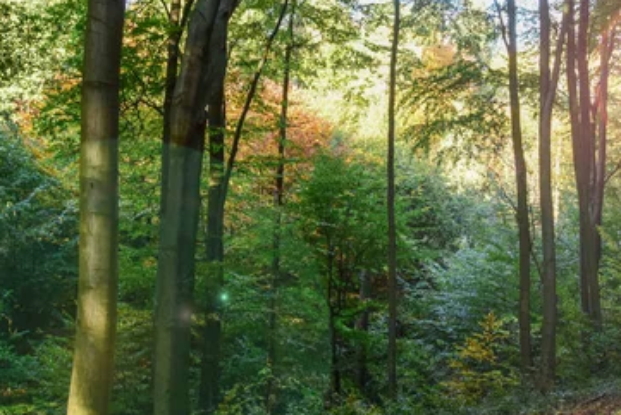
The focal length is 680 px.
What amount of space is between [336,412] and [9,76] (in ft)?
25.6

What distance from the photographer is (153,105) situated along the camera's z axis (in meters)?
12.1

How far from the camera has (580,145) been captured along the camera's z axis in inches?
567

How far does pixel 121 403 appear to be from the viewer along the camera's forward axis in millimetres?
15391

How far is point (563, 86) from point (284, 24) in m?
11.0

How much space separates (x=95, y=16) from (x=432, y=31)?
38.8 ft

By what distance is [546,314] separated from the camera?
1140cm

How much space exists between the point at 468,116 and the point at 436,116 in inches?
34.7

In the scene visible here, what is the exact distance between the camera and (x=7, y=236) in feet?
66.6

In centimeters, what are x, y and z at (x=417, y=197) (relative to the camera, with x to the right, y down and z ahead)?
(299, -29, 1869)

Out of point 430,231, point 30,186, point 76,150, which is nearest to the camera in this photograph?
point 76,150

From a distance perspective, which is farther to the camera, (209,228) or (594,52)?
(594,52)

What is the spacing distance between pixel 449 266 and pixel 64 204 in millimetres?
11202

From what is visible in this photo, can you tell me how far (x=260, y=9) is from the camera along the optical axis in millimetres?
15507

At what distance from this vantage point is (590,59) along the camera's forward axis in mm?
18029

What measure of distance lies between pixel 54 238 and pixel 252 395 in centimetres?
749

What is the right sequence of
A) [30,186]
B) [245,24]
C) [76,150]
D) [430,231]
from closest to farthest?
[76,150], [245,24], [30,186], [430,231]

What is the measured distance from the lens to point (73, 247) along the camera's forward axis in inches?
801

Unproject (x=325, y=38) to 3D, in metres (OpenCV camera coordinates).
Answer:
(0.41, -4.14, 16.74)

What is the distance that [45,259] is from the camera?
21448 millimetres

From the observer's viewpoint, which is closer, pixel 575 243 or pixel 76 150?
pixel 76 150

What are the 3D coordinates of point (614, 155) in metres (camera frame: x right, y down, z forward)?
(9.64, -1.64, 20.49)

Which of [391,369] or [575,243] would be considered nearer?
[391,369]
